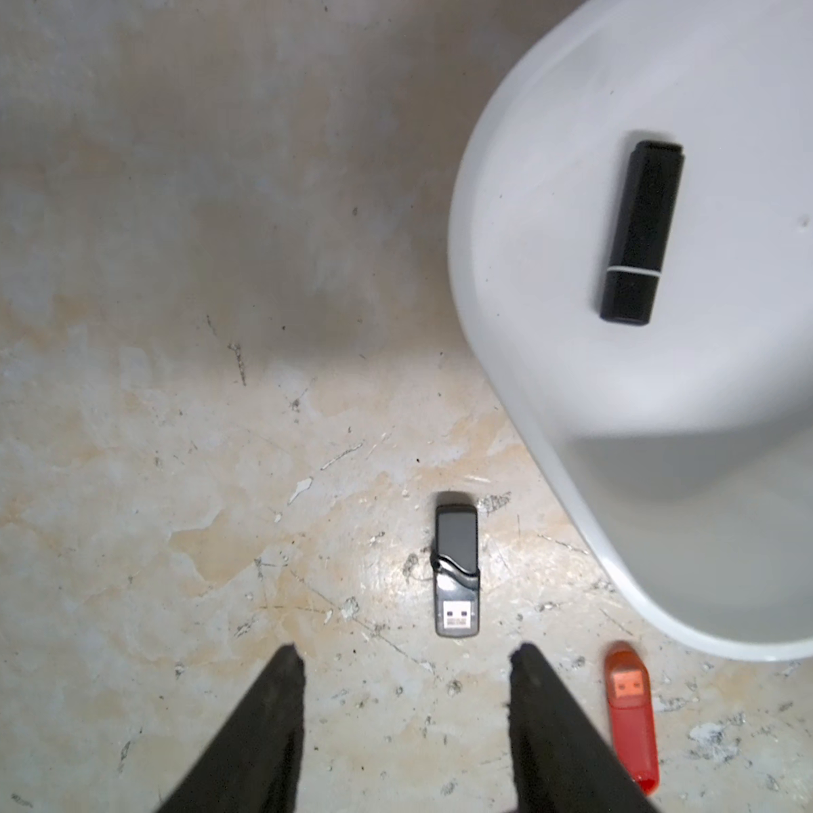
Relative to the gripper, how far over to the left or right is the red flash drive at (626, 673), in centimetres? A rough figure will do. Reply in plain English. The lateral offset of the red flash drive at (626, 673) from the gripper fingertips is 9cm to the right.
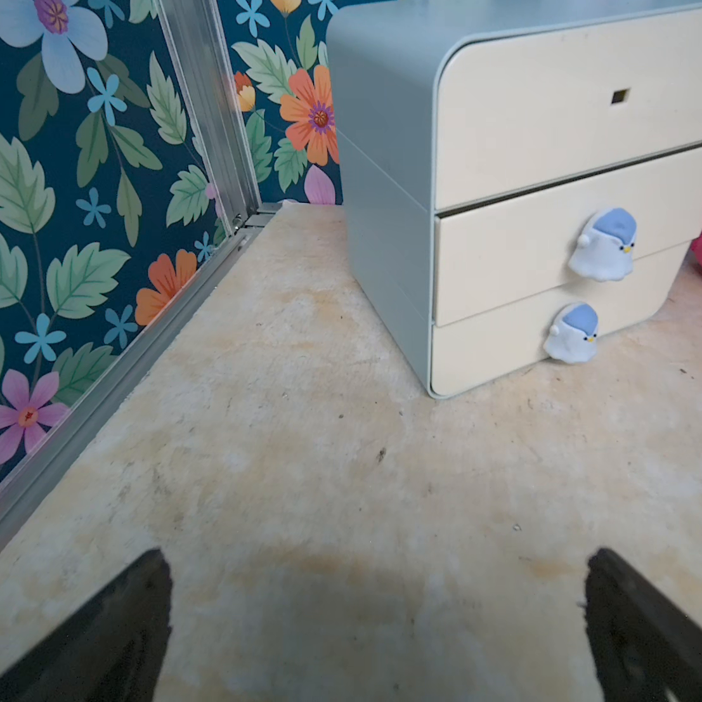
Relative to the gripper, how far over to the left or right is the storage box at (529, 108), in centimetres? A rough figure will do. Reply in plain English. The lateral offset of the storage box at (529, 108) from the gripper fingertips is 5cm to the right.
